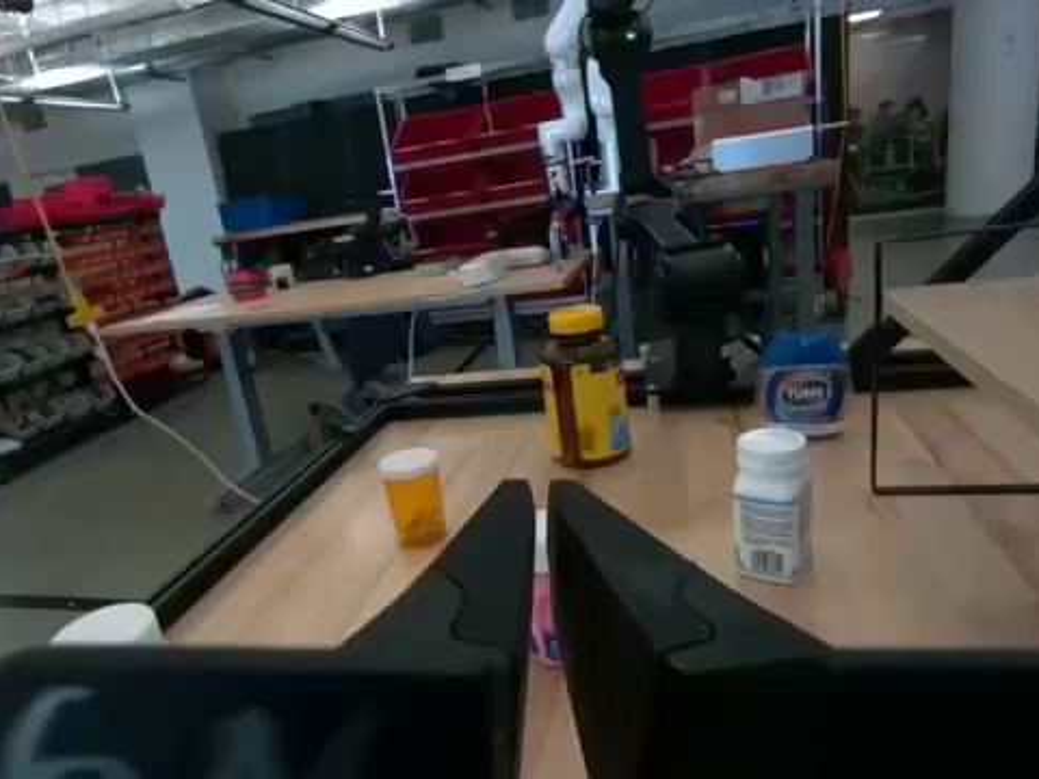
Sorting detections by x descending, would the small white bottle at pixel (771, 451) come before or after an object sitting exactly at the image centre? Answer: Before.
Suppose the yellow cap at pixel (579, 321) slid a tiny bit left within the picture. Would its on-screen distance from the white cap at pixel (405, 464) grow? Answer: No.
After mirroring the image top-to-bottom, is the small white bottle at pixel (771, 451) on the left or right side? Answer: Right.
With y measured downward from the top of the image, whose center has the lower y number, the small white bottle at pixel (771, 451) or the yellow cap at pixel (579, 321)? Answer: The yellow cap.
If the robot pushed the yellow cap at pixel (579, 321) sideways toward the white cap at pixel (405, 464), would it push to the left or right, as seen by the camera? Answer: Left.
